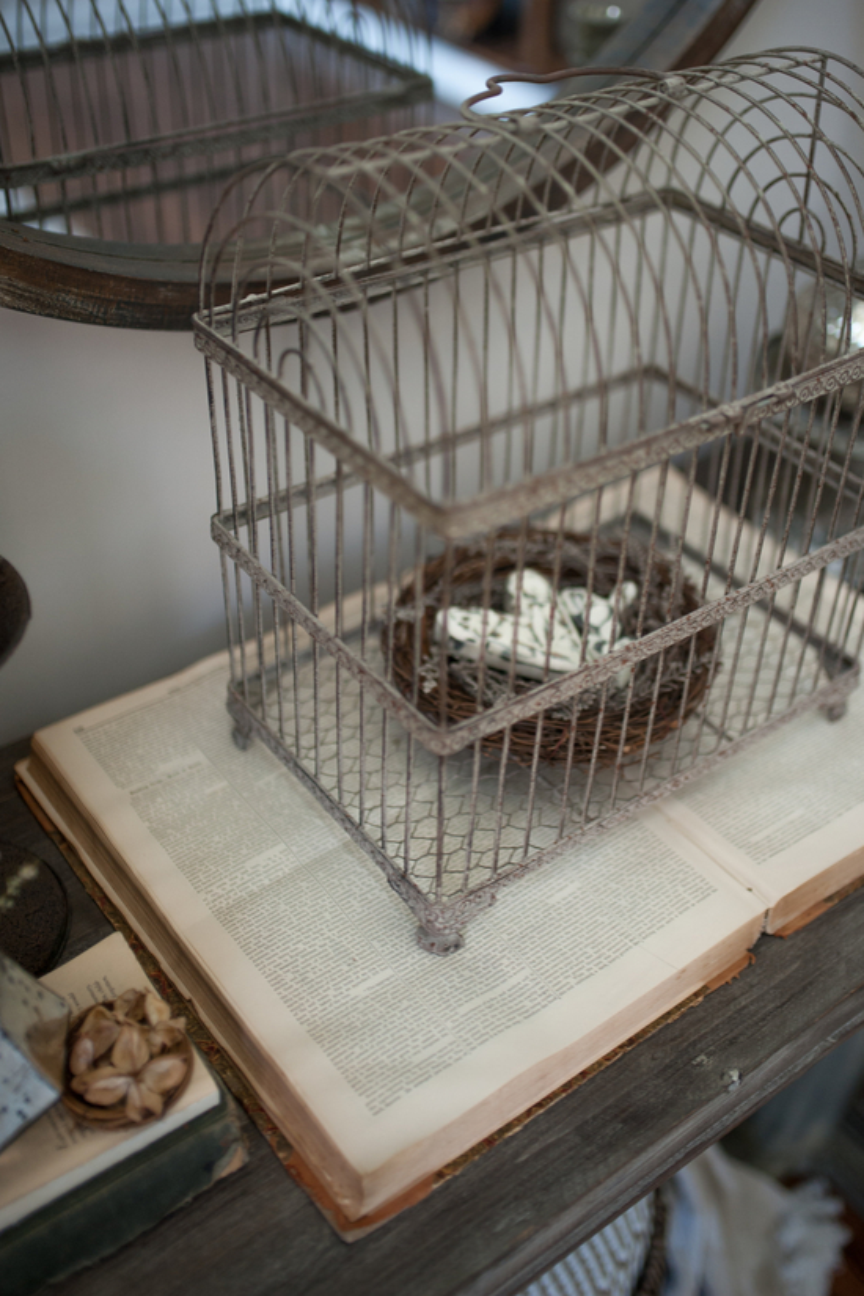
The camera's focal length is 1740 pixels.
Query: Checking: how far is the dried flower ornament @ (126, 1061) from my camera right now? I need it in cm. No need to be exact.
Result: 60 cm
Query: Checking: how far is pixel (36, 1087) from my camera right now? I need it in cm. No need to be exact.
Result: 57 cm
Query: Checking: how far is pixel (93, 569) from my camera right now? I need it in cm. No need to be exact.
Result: 79 cm
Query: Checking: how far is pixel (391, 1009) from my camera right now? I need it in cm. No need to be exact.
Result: 66 cm
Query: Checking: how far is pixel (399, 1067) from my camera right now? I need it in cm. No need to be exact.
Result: 64 cm
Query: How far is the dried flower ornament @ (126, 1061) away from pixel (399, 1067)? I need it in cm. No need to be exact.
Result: 10 cm
